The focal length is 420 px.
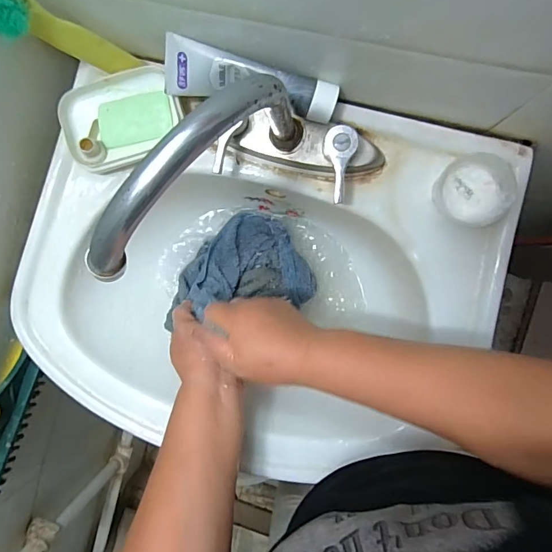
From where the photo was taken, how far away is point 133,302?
49.3 cm

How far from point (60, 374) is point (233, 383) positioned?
0.20 m

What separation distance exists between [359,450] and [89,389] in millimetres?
290

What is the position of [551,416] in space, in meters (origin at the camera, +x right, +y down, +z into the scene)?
(0.162, 0.083, 0.267)

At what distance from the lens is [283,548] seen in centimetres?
26.2

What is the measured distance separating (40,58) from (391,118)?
335 millimetres

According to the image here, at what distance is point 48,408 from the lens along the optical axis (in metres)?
0.61

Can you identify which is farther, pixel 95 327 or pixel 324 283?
pixel 324 283

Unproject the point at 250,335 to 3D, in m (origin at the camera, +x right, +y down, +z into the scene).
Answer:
(-0.023, 0.050, 0.357)

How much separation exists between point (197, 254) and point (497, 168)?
1.087 feet

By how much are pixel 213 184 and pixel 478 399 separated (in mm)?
351

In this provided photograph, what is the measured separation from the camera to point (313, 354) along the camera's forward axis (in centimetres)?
35.0

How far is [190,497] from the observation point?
32.1 centimetres

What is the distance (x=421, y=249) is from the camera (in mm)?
428

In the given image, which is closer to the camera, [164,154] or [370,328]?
[164,154]

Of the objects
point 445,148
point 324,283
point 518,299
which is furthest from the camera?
point 518,299

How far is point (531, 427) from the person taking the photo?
27.4 centimetres

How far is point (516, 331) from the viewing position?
112.4cm

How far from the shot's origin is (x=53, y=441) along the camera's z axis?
0.65 meters

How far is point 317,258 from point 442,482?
0.844ft

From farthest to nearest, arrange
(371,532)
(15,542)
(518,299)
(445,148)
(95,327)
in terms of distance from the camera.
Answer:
(518,299), (15,542), (95,327), (445,148), (371,532)

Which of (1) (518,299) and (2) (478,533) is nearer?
(2) (478,533)

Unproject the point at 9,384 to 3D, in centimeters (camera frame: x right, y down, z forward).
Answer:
(-29.6, 12.0, 44.9)
